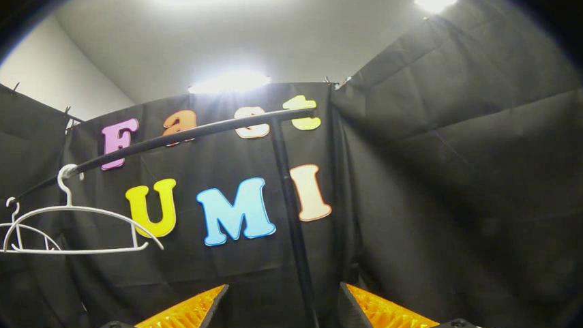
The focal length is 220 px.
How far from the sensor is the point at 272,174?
1062 mm

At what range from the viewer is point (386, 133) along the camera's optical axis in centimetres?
87.0

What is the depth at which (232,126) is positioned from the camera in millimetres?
292

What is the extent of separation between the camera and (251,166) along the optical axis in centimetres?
106.6

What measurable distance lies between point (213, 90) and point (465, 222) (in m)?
1.51

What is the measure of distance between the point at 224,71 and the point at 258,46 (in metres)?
0.64

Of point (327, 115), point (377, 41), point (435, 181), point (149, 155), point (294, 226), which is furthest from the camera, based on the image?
point (377, 41)

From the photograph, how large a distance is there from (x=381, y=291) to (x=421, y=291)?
0.23 m

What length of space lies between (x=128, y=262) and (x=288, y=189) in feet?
3.26

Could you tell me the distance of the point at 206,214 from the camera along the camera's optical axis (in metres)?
0.93

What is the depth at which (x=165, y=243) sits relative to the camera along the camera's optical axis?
2.699ft

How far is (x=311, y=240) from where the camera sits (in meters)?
0.95

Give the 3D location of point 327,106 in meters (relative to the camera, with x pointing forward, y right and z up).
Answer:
(1.320, 0.226, 0.413)

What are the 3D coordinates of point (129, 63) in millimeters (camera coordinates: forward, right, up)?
(1992, -2092, 1658)

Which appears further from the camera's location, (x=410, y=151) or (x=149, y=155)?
(x=149, y=155)

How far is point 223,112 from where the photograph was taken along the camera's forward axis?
1208 mm

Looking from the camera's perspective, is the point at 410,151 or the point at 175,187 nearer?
the point at 410,151

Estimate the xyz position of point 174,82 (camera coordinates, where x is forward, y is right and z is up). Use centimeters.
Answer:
(266.3, -166.9, 142.0)

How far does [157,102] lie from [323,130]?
105.5 centimetres

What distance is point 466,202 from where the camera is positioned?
1.727 ft

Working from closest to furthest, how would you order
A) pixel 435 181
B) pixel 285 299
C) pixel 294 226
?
1. pixel 294 226
2. pixel 435 181
3. pixel 285 299

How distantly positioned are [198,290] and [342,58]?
3.18 m

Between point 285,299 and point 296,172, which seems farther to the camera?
point 296,172
